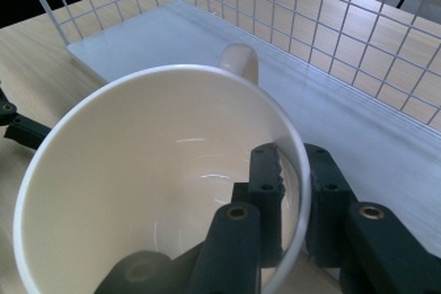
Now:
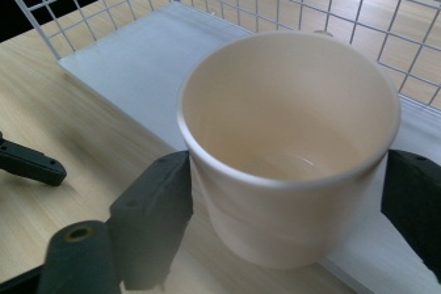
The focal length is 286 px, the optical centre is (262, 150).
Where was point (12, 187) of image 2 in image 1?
[20, 157]
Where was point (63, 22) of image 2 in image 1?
[74, 11]
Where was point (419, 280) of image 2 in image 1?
hidden
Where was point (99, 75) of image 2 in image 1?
[104, 62]
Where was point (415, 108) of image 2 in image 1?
[388, 112]
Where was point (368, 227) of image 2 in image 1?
hidden
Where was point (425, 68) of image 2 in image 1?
[403, 78]
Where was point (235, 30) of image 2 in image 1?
[233, 31]
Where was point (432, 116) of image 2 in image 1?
[402, 120]
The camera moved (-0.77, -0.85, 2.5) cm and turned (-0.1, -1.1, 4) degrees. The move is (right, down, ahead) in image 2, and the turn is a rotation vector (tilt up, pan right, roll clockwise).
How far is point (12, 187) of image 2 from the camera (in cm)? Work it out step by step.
In image 1: (20, 157)
Lens distortion: small
Without the rotation = (20, 157) rotated by (0.1, 1.1, -4) degrees = (30, 173)
Disparity in x = 30 - 12 = 18 px
Pixels from centre = 30 - 262 = -232 px
Depth = (focal length * move right - pixels from centre * move ahead) / disparity = (286 * (-0.77) - (-232) * 2.5) / 18 = (-220.22 - (-580)) / 18 = 359.78 / 18 = 20.0 cm
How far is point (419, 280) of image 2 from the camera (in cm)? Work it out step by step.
In image 1: hidden, so can't triangulate
Depth: about 15.3 cm
